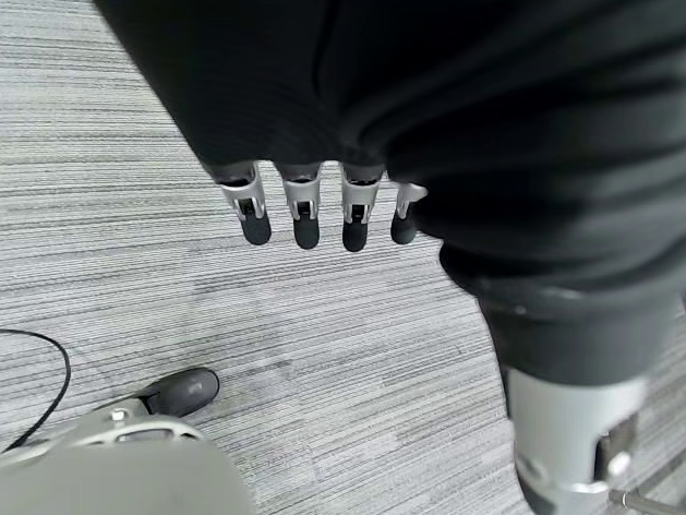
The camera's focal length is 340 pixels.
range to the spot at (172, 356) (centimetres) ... 55.6
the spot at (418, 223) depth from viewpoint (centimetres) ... 7.6
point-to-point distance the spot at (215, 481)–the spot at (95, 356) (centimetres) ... 43.8
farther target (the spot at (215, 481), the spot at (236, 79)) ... spot at (215, 481)
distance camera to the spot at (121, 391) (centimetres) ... 52.1
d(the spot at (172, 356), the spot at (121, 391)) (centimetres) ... 8.3
